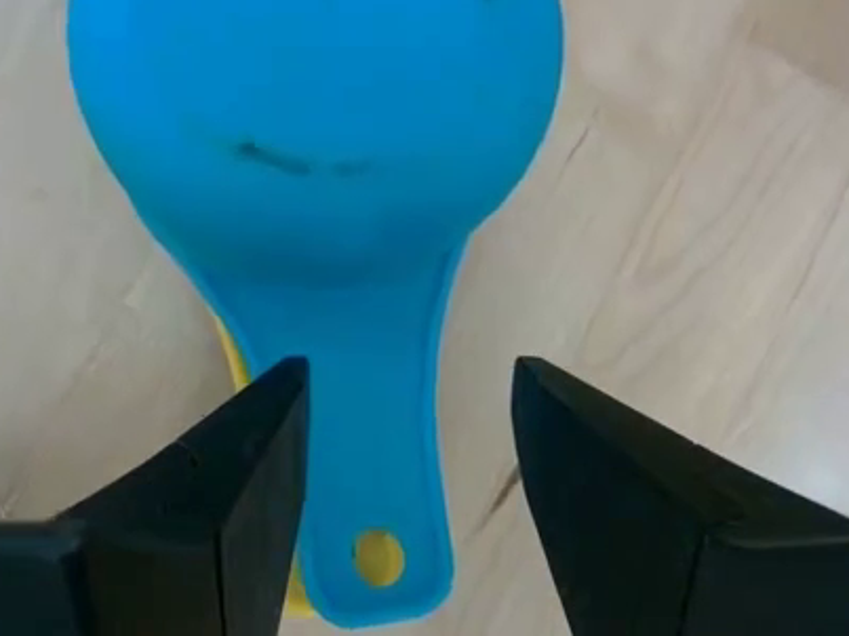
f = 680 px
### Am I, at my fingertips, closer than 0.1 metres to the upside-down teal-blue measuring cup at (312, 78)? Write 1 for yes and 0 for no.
1

